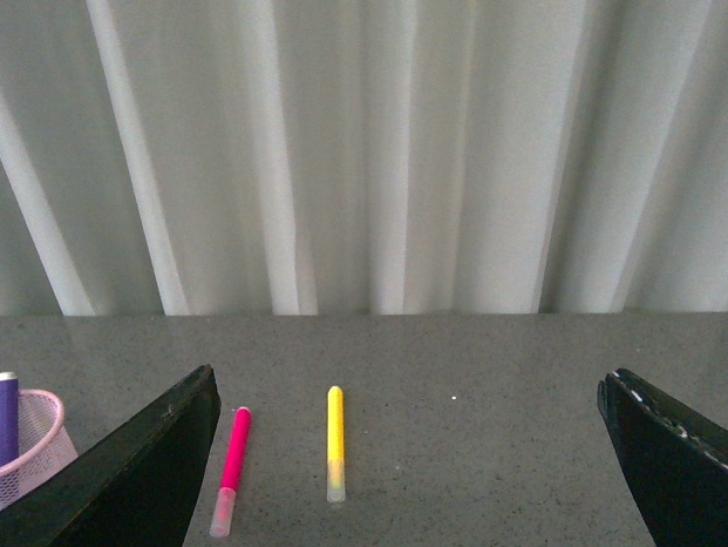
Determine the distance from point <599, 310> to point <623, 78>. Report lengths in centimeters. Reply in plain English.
The distance separating point <599, 310> and point <623, 78> is roughly 32.0 cm.
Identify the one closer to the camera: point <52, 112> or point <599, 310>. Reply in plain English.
Between point <599, 310> and point <52, 112>, the nearer to the camera turns out to be point <52, 112>.
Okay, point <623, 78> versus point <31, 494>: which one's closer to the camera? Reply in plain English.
In the depth comparison of point <623, 78> and point <31, 494>, the closer one is point <31, 494>.
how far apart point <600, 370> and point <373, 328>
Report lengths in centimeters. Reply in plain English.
Point <600, 370> and point <373, 328> sit about 28.3 cm from each other.
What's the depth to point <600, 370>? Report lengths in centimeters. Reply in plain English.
In this image, the depth of point <600, 370> is roughly 54.8 cm.
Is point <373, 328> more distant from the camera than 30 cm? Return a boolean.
True
